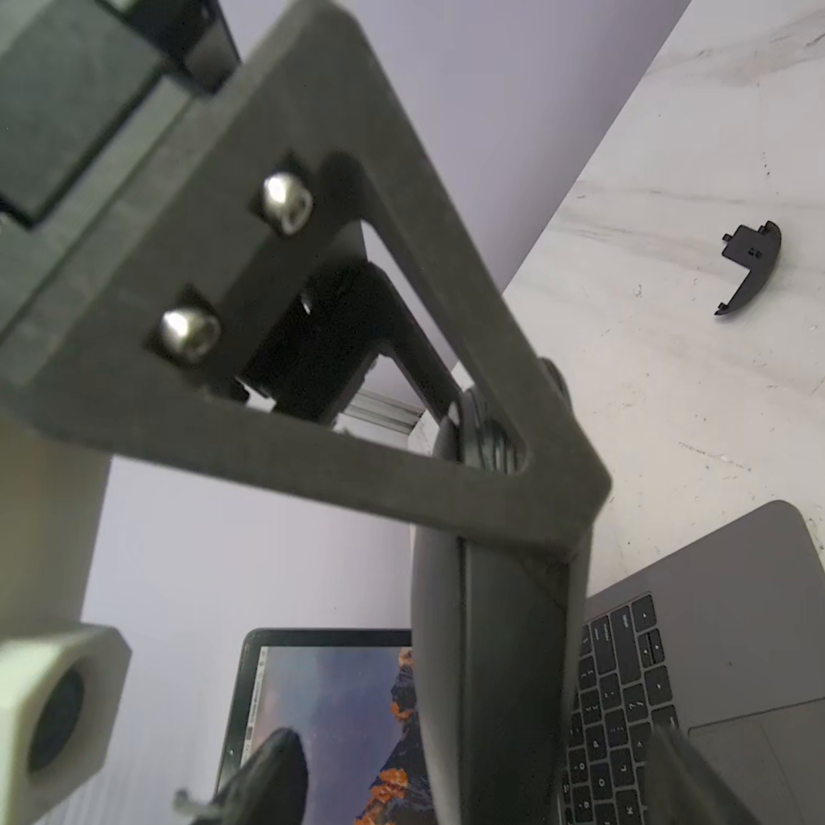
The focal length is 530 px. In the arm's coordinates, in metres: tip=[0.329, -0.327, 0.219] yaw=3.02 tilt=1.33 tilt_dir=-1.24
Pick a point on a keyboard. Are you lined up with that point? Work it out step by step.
Keyboard: at (621, 707)
Spot straight below the gripper: (482, 759)
Offset right in the image ~ -0.155 m (measured in the arm's xy plane; from this camera angle, the point appears right of the landing spot)
Offset up in the image ~ 0.049 m
Image right, in the arm's axes = (cos(yaw), sin(yaw)) = (cos(3.02), sin(3.02)) = (-0.993, 0.121)
Image up, in the arm's axes = (-sin(yaw), cos(yaw)) = (-0.121, -0.993)
Move = offset right * image right + offset up * image up = -0.155 * (-0.993, 0.121) + 0.049 * (-0.121, -0.993) = (0.148, -0.067) m
Goal = tip + move = (0.329, -0.327) + (0.148, -0.067) = (0.477, -0.394) m
Length of the move = sqrt(0.148**2 + (-0.067)**2) = 0.162 m
Lined up (within 0.02 m)? 0.162 >= 0.02, so no
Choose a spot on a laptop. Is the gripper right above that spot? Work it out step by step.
Laptop: at (720, 652)
Spot straight below the gripper: (482, 759)
Offset right in the image ~ -0.082 m (measured in the arm's xy plane; from this camera angle, the point appears right of the landing spot)
Offset up in the image ~ 0.062 m
Image right, in the arm's axes = (cos(yaw), sin(yaw)) = (cos(3.02), sin(3.02)) = (-0.993, 0.121)
Image up, in the arm's axes = (-sin(yaw), cos(yaw)) = (-0.121, -0.993)
Move = offset right * image right + offset up * image up = -0.082 * (-0.993, 0.121) + 0.062 * (-0.121, -0.993) = (0.074, -0.071) m
Goal = tip + move = (0.329, -0.327) + (0.074, -0.071) = (0.403, -0.398) m
Length of the move = sqrt(0.074**2 + (-0.071)**2) = 0.103 m
Lined up (within 0.02 m)? 0.103 >= 0.02, so no
